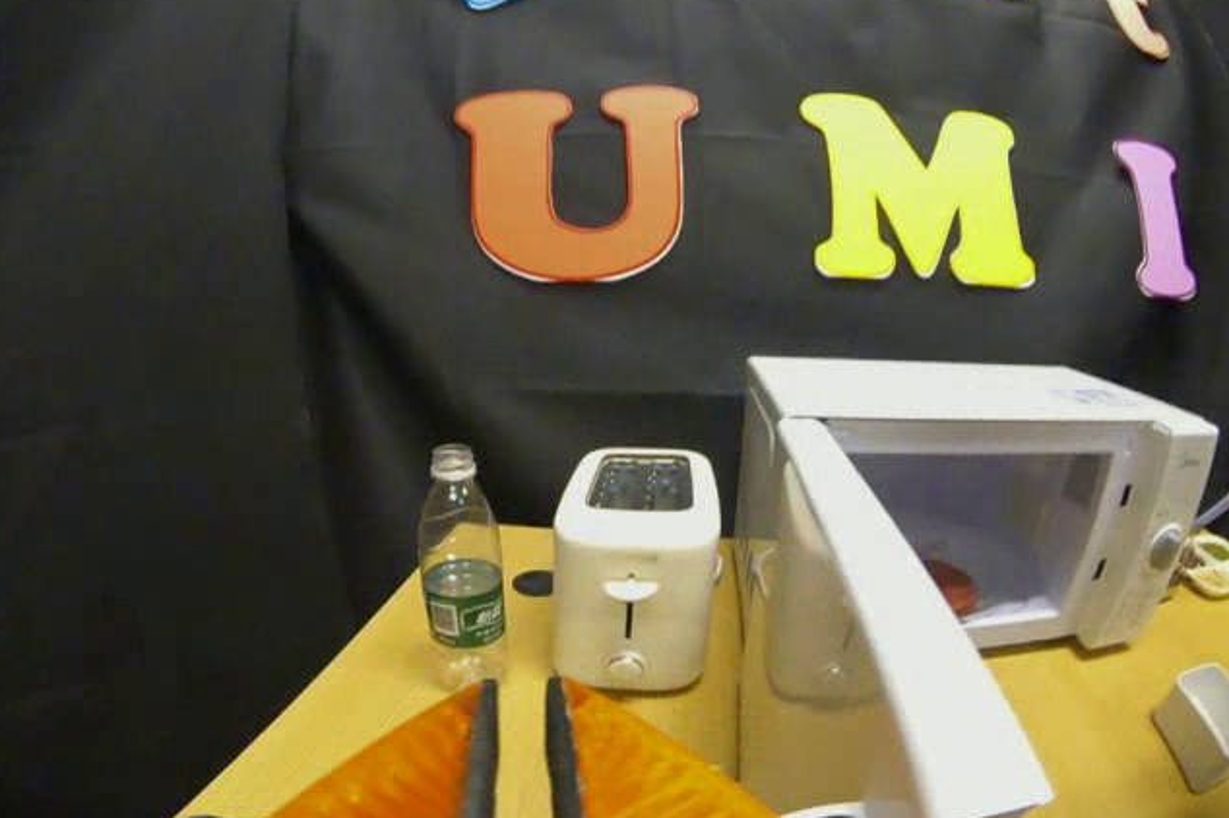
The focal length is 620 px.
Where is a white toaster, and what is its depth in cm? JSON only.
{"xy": [636, 565], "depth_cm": 39.3}
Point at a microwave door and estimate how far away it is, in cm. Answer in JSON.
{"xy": [908, 658], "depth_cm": 11.9}
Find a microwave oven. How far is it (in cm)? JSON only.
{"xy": [1055, 501], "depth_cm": 39.9}
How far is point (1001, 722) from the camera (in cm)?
8.3
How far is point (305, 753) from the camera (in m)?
0.341
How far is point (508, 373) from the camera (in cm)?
75.3
